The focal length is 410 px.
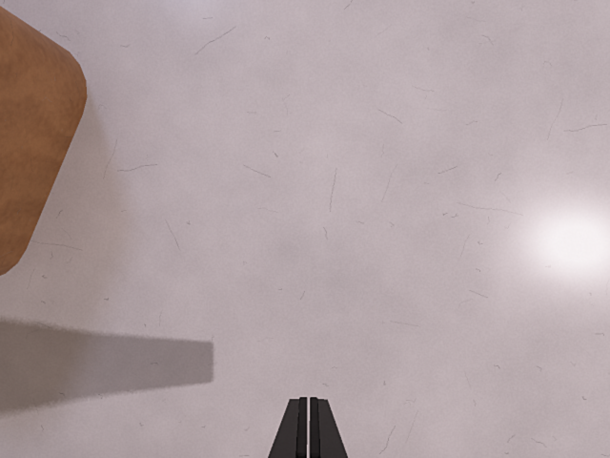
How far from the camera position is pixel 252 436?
181 mm

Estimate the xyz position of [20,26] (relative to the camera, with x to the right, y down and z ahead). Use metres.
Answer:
(-0.100, -0.071, 0.146)

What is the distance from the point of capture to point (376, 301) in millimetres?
177

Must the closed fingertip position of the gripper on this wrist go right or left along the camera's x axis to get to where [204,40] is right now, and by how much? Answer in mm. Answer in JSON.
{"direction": "left", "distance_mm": 44}

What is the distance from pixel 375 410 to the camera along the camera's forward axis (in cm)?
17.8

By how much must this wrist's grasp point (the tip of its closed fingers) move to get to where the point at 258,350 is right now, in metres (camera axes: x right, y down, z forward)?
(-0.021, -0.004, 0.058)

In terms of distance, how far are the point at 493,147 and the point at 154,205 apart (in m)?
0.15

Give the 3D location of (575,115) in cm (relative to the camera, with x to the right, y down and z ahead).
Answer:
(11.2, -4.7, 17.2)

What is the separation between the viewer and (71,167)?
182 mm

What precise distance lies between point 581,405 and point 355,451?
97 mm

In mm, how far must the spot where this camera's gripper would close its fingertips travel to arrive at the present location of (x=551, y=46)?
174

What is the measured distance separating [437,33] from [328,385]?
0.16 metres

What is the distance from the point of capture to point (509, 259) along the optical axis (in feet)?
0.57

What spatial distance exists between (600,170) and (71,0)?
0.778 feet

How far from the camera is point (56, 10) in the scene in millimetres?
181

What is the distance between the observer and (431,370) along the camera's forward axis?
17.7cm

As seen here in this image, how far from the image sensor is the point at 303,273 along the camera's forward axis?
17.8 centimetres

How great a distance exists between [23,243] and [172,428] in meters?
0.10

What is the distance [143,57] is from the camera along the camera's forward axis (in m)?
0.18

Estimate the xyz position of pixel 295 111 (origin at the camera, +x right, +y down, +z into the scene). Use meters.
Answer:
(-0.004, -0.050, 0.177)
